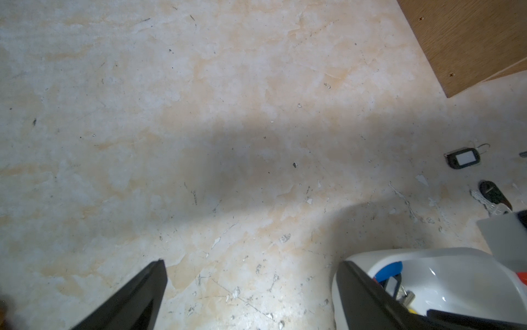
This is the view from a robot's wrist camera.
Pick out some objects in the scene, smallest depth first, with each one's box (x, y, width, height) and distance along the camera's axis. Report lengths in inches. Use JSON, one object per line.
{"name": "blue plastic object", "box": [374, 262, 29, 20], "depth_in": 8.0}
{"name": "black key tag", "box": [444, 148, 37, 21], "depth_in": 10.1}

